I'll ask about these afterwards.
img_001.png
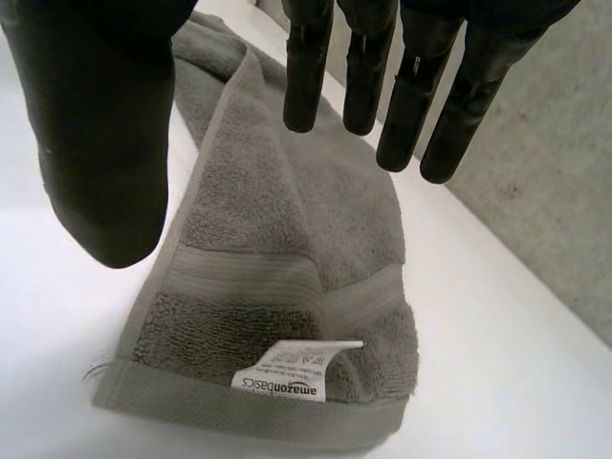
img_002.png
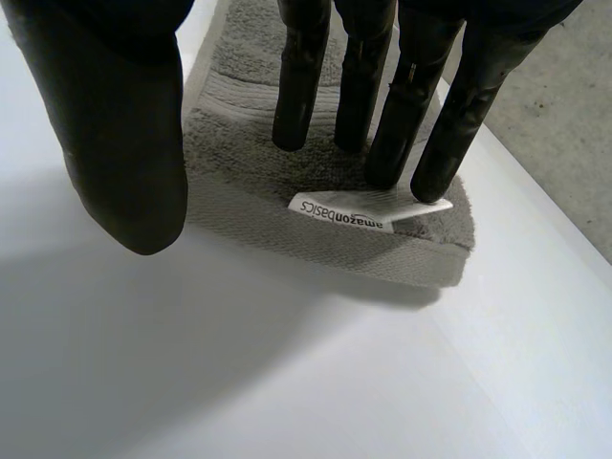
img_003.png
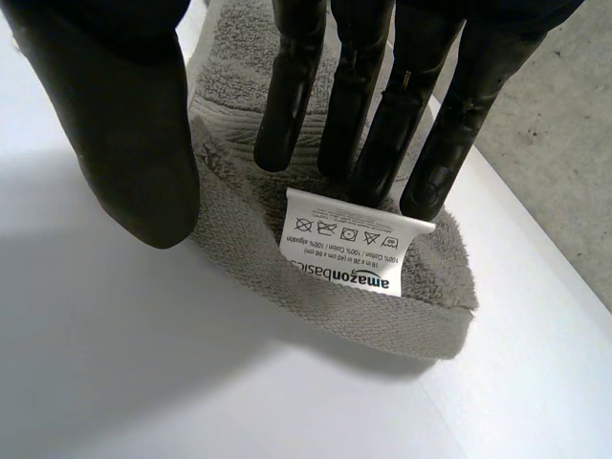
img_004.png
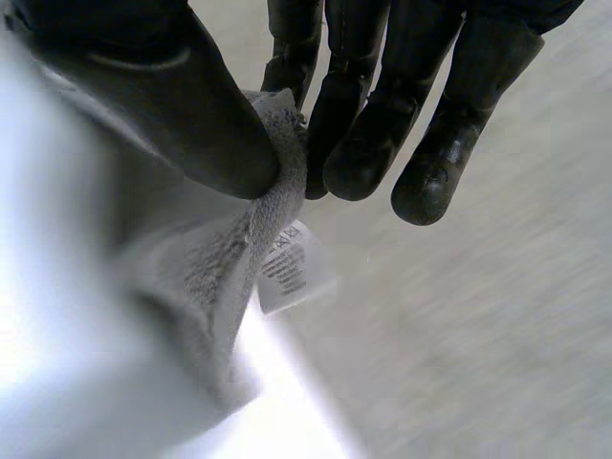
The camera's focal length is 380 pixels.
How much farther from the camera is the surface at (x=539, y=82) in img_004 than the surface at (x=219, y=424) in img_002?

265 millimeters

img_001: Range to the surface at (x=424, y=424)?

approx. 296 millimeters

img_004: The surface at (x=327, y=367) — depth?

approx. 515 millimeters

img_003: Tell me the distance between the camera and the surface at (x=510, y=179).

approx. 605 millimeters

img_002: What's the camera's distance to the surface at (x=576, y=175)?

approx. 573 millimeters

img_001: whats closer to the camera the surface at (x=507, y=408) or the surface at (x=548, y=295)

the surface at (x=507, y=408)

